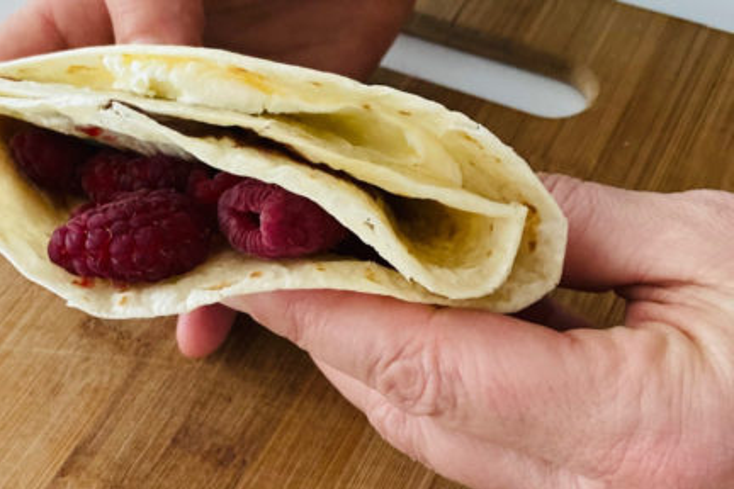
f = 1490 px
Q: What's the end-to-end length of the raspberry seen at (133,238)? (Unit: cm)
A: Looks like 3.0 cm.
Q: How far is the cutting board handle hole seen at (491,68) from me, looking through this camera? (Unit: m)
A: Roughly 0.398 m.
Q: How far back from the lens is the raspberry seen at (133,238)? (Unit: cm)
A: It's roughly 26.6 cm from the lens.
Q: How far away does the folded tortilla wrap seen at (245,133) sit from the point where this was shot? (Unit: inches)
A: That's 10.6 in.
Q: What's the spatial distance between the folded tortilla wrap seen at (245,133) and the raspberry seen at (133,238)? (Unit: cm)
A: Best guess: 2.8 cm.
